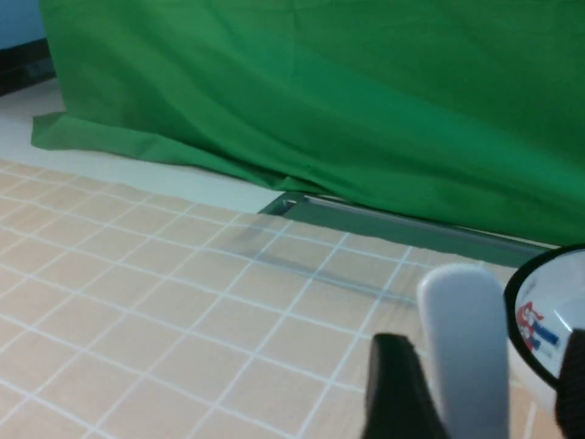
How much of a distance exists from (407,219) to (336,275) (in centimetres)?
8.5

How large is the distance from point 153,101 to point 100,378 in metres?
0.313

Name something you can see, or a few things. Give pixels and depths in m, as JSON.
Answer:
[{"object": "spoon", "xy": [464, 341], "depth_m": 0.118}]

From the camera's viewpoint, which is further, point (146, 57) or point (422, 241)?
point (146, 57)

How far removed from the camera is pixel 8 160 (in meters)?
0.599

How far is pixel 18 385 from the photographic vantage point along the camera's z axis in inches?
12.12

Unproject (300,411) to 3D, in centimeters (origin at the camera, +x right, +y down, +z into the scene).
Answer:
(0.4, 9.6, 27.4)

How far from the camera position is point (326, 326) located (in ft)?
1.064

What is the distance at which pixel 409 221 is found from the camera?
1.350 feet

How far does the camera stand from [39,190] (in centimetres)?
52.5

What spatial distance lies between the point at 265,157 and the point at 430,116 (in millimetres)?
152

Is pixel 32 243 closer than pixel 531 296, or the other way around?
pixel 531 296

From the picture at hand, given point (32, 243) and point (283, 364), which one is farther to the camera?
point (32, 243)

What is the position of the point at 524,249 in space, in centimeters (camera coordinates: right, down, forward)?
(15.3, 2.0, 36.8)

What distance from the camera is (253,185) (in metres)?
0.489

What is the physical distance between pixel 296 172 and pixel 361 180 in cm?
6.0

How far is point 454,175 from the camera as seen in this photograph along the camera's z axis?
40.3 centimetres

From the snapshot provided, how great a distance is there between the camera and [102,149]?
1.919ft
